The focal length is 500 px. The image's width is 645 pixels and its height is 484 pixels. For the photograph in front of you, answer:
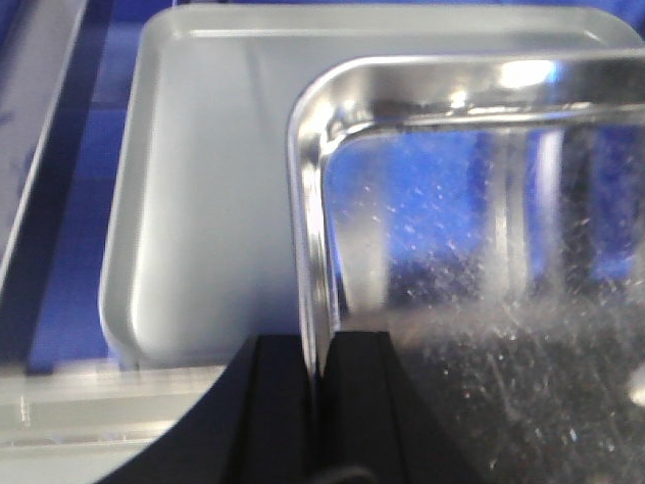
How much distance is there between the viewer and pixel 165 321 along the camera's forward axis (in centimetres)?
22.9

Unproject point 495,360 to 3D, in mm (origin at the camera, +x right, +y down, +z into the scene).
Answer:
(54, 37, 162)

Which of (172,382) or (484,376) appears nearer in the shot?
(484,376)

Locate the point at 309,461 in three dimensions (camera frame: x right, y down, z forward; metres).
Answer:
(-0.002, 0.031, 0.075)

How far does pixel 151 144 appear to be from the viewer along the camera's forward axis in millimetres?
281

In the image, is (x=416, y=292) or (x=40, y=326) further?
(x=40, y=326)

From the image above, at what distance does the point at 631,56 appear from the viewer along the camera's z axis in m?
0.211

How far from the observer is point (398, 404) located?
82 millimetres

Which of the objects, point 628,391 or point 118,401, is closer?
point 628,391

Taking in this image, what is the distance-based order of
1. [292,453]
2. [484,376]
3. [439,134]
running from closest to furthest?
[292,453], [484,376], [439,134]

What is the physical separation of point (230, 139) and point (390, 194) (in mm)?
142

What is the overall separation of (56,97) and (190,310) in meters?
0.156

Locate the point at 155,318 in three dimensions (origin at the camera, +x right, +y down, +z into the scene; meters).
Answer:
(-0.075, 0.034, 0.230)

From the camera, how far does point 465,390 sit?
157 mm

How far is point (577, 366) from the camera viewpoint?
0.166 meters

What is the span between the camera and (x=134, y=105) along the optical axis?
283 mm

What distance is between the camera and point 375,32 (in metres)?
0.340

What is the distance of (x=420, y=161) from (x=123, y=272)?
0.145 metres

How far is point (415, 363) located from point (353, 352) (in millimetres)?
70

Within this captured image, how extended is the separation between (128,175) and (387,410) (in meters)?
0.217

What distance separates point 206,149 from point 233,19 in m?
0.097

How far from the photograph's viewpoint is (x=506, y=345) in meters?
0.164

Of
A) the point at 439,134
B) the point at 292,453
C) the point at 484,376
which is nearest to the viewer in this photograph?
the point at 292,453
